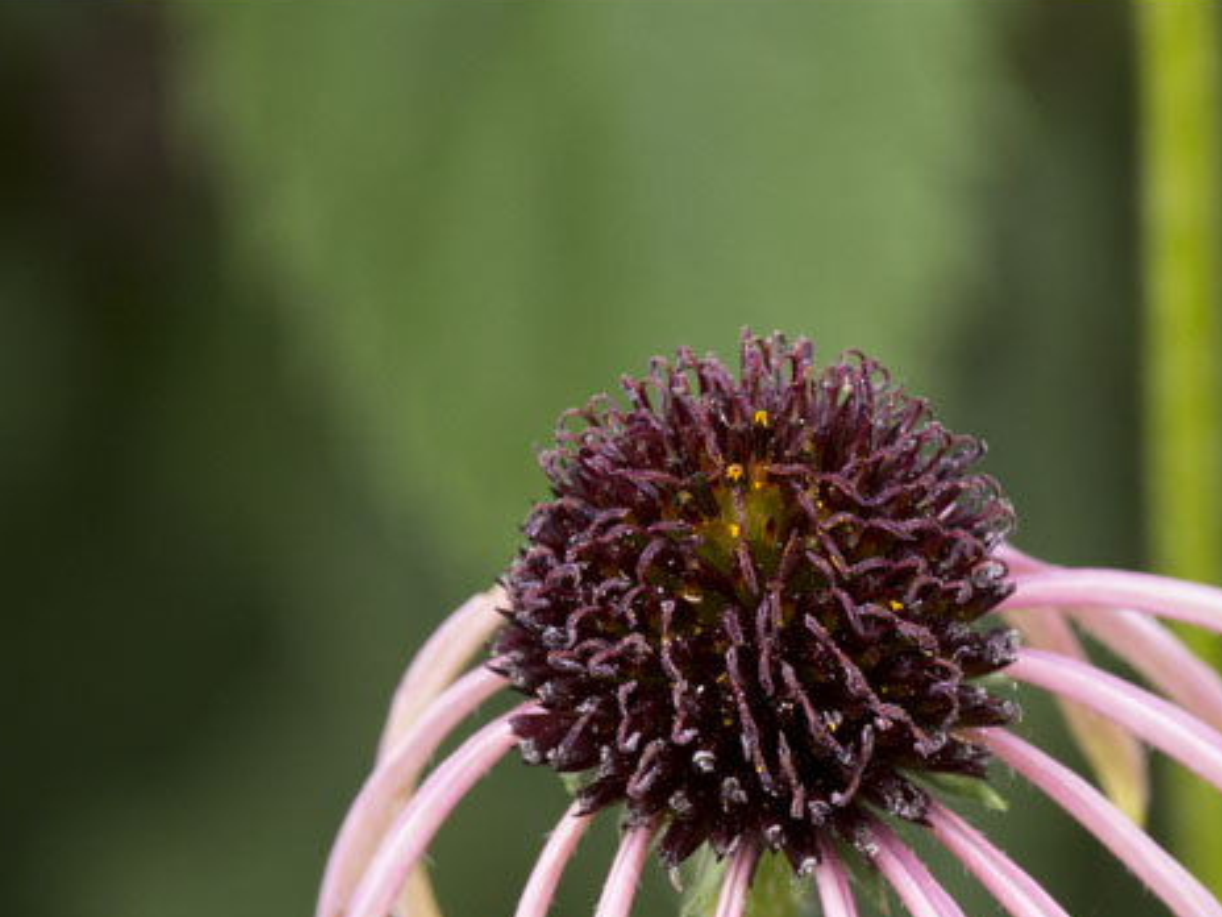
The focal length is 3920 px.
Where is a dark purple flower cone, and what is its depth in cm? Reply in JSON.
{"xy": [759, 604], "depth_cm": 18.5}
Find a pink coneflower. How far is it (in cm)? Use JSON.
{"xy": [836, 747], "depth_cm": 18.0}
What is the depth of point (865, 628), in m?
0.18
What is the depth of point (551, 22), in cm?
24.8
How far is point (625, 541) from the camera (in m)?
0.19
